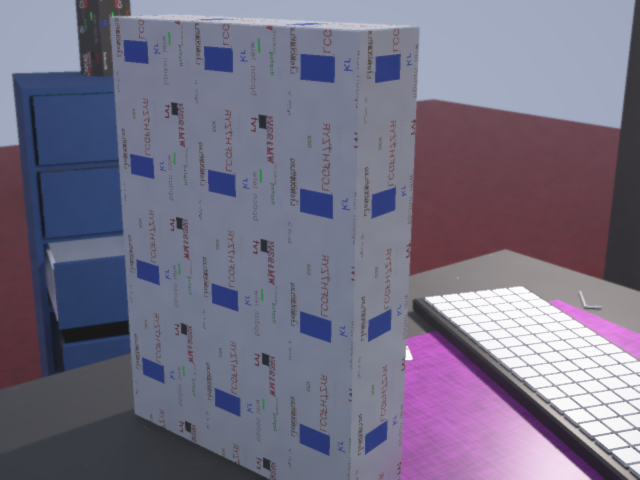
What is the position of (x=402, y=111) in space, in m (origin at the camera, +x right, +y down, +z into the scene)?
(0.048, -0.074, 0.489)

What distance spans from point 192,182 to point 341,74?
0.144 metres

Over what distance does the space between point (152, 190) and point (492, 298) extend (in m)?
0.411

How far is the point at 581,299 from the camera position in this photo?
2.944 ft

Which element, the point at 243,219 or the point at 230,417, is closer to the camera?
the point at 243,219

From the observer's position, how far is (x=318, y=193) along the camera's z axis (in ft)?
1.595

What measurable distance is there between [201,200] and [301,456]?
178 millimetres

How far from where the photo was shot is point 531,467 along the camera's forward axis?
589mm

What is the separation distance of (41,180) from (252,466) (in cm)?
116.0

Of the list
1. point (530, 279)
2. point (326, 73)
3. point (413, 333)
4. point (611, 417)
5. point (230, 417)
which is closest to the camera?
point (326, 73)

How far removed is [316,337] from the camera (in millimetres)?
513

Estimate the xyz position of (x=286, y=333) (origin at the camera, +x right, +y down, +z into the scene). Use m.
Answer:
(-0.021, 0.058, 0.529)

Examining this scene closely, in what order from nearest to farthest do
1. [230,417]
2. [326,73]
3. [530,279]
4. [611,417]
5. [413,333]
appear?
[326,73] → [230,417] → [611,417] → [413,333] → [530,279]

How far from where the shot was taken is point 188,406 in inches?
23.99

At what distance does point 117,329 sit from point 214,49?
143.5 centimetres

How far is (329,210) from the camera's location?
0.484m

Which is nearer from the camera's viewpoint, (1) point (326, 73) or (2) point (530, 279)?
(1) point (326, 73)

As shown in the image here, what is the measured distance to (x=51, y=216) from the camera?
1.627 meters

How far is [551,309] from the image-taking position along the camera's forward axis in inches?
32.62

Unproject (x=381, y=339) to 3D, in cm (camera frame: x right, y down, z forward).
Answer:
(3.8, 6.1, 52.0)

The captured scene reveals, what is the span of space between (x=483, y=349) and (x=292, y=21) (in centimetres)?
35.8

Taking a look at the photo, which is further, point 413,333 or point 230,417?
point 413,333

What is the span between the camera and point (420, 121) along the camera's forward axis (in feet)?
18.932
